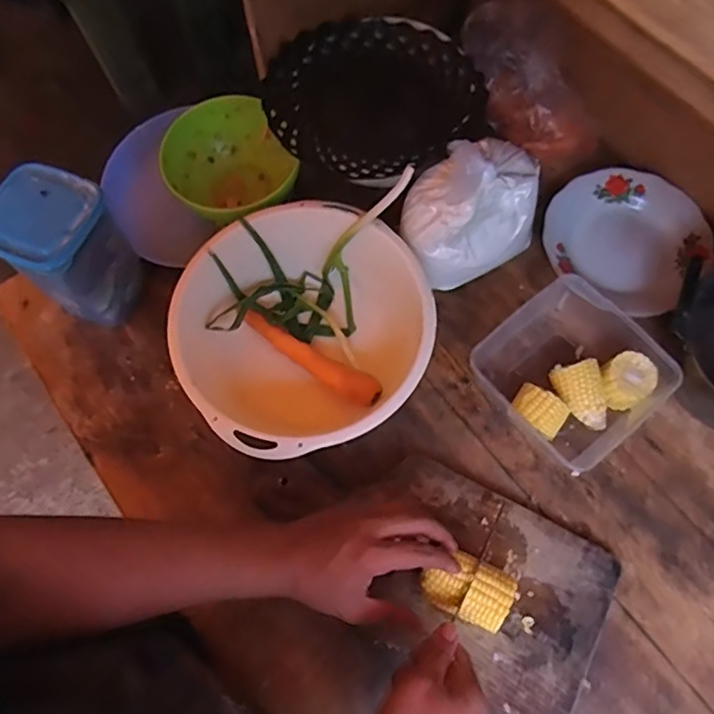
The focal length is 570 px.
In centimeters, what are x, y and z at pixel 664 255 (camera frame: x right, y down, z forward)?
(34.4, -11.3, 63.7)

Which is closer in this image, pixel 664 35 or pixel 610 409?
pixel 664 35

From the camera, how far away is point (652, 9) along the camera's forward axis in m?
0.247

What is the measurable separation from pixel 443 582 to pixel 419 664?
79mm

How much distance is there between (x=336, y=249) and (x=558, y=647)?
0.431m

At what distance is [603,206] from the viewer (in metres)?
0.663

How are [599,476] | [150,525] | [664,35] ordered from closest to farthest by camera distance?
1. [664,35]
2. [150,525]
3. [599,476]

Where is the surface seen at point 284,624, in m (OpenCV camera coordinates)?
(-0.066, 0.244, 0.519)

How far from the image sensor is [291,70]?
2.035 ft

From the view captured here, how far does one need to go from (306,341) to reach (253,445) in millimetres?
154

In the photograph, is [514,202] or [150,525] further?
[514,202]

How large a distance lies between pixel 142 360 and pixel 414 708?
0.425 meters

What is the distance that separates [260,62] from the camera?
618 millimetres

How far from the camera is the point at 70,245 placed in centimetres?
49.9

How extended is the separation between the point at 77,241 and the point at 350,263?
0.266 metres

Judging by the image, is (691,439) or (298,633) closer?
(298,633)

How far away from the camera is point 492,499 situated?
0.552 metres

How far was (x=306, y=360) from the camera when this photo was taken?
588 mm

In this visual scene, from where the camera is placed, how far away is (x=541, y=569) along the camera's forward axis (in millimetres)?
532

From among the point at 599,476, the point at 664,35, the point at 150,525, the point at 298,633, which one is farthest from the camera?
the point at 599,476

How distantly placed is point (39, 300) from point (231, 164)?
27.3 centimetres

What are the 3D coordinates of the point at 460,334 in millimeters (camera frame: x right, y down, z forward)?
(114, -25, 626)

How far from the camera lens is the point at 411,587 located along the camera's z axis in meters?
0.527
